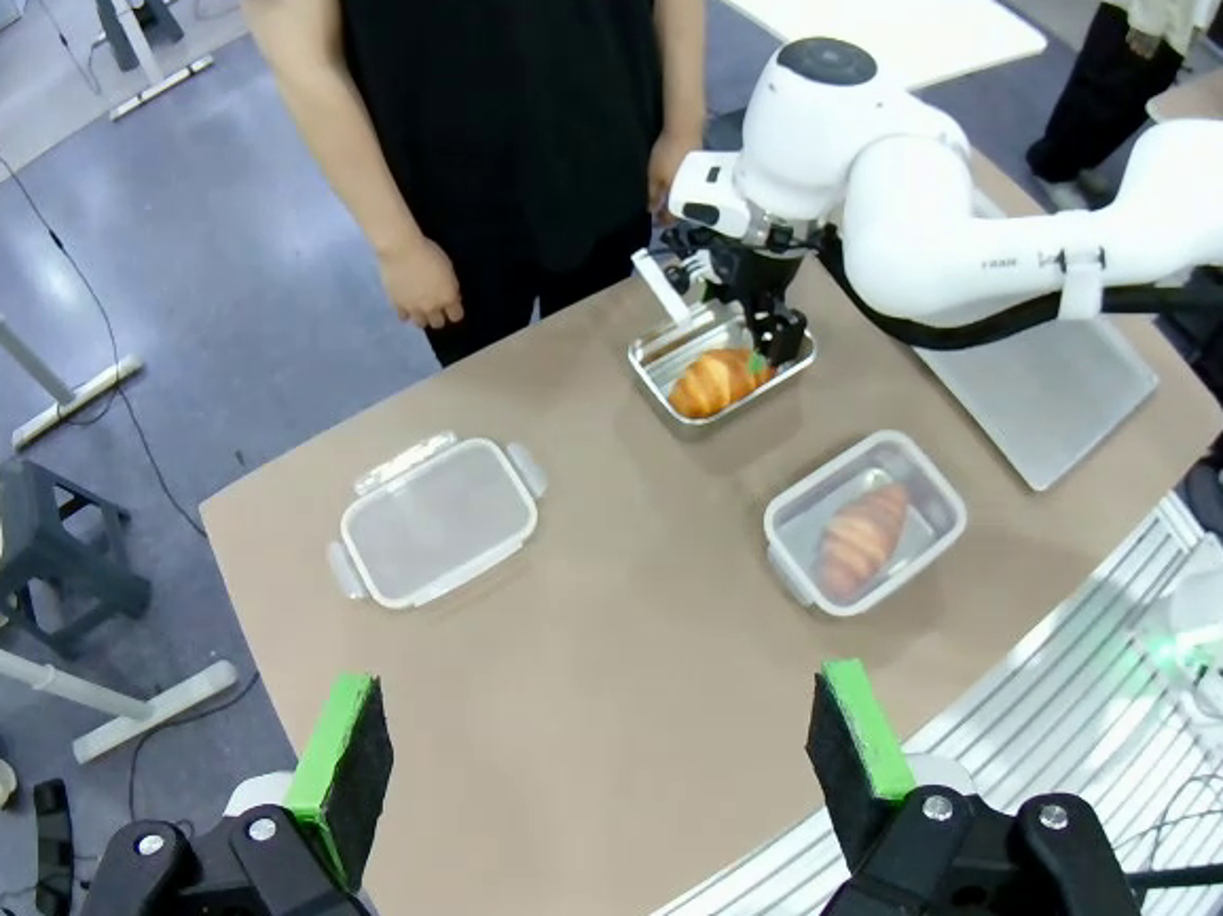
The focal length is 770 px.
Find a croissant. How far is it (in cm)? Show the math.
Position in the image: (712, 379)
Edge pixels: (703, 354), (734, 405)
Apparent size = √((734 − 703)² + (405 − 354)²) = 60 px
Real size ≈ 6.2 cm
Depth = focal length × real size ÷ apparent size = 770 × 6.2 ÷ 60 = 79.6 cm
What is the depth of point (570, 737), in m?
0.677
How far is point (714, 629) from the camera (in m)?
0.720
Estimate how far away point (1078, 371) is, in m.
0.846
